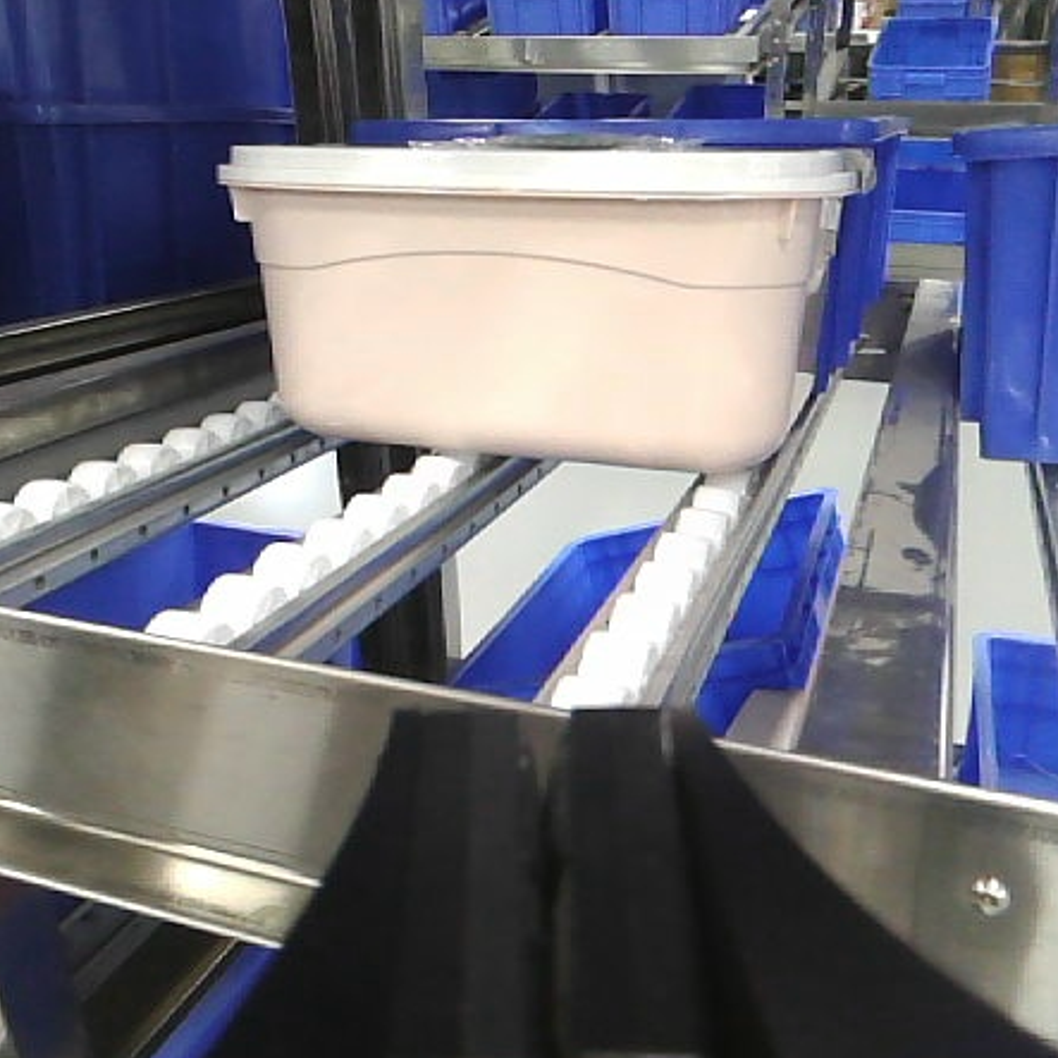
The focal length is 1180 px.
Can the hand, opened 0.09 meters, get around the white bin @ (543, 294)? No
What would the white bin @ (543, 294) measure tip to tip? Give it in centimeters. 27.7 centimeters
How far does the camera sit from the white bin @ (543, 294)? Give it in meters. 0.550 meters
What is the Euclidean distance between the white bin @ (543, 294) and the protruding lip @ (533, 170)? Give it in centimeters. 5.9 centimeters
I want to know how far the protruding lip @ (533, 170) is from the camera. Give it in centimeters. 52.0 centimeters
